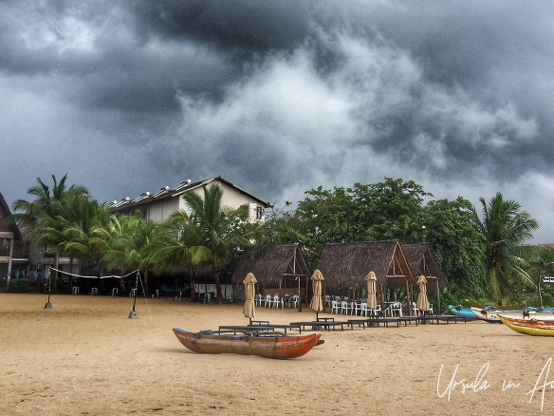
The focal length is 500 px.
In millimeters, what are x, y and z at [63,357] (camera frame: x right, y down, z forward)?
(-4182, 2922, 9805)

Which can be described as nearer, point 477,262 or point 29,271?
point 477,262

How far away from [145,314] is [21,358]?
1021 centimetres

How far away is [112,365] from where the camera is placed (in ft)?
29.9

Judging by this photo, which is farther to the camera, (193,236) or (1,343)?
(193,236)

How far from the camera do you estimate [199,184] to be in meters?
35.9

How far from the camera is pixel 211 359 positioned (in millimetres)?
9763

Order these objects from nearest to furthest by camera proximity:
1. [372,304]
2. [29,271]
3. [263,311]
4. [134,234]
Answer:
[372,304] < [263,311] < [134,234] < [29,271]

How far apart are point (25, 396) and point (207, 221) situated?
19135 millimetres

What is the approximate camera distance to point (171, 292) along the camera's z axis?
32.5 metres

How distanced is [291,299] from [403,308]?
19.1ft

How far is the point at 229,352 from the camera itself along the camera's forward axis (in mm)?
10220

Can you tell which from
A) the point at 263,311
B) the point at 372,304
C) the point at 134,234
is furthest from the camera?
the point at 134,234

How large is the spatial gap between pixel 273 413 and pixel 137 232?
24189mm

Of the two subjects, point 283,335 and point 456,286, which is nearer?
point 283,335

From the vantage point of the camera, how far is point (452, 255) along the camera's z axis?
1046 inches

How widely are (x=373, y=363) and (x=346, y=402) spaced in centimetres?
324

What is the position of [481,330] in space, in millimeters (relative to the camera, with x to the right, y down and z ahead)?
(6731, 4048, 16728)

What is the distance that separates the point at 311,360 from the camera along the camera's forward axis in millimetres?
9878

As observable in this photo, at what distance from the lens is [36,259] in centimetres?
3767

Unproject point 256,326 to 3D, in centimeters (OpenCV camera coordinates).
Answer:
(-55, 316, 1349)

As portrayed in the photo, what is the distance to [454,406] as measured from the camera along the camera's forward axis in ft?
21.2

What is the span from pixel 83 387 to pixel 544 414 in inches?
240
